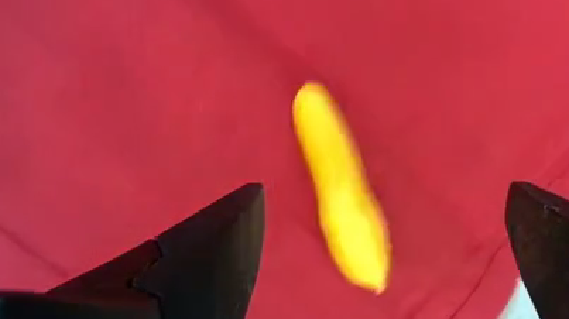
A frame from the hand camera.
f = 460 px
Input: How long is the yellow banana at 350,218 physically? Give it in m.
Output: Estimated 0.067 m.
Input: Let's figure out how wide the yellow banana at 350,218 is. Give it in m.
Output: About 0.016 m across.
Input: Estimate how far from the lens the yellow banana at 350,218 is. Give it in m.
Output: The yellow banana at 350,218 sits about 0.137 m away.
